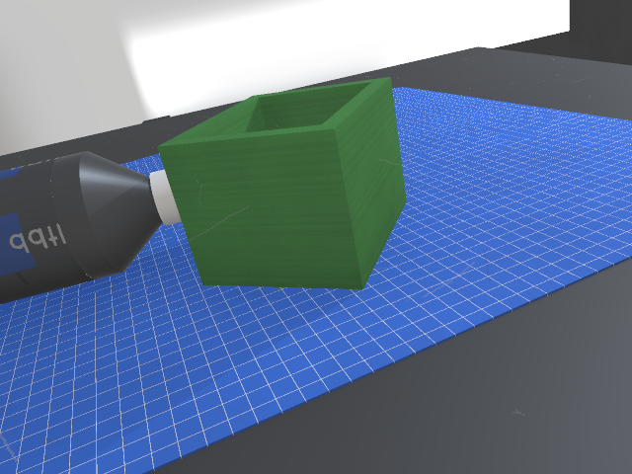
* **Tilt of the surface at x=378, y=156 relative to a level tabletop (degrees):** 90
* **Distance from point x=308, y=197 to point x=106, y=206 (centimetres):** 10.9
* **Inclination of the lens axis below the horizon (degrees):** 25
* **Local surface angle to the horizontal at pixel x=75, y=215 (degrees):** 69
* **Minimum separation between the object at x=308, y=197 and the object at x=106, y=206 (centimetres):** 1.9
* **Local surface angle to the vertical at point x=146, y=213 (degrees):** 4
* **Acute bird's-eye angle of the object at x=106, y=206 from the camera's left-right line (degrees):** 12
